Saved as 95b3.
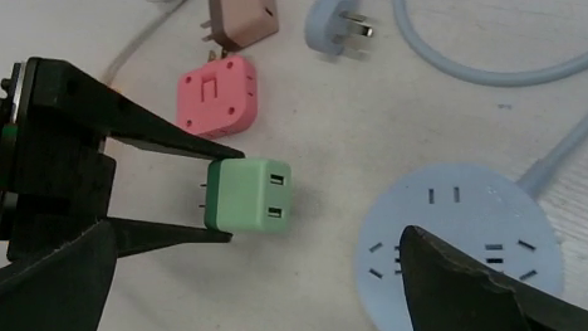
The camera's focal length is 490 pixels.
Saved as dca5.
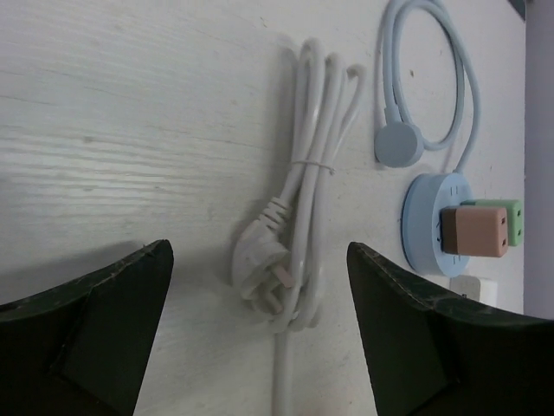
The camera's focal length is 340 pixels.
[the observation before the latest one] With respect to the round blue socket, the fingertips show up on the left side of the frame.
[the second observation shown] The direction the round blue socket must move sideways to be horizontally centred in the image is left.
